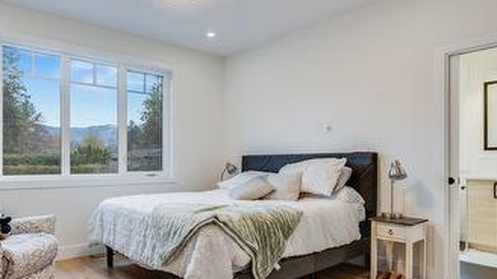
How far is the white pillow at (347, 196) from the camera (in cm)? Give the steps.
Edge pixels: (335, 193), (365, 201)
True size ≈ 31.4 cm
Apparent size = √((365 - 335)² + (201 - 193)²) = 31 px
Focal length ≈ 340 px
Distance = focal length · true size / apparent size = 340 · 31.4 / 31 = 344.4 cm
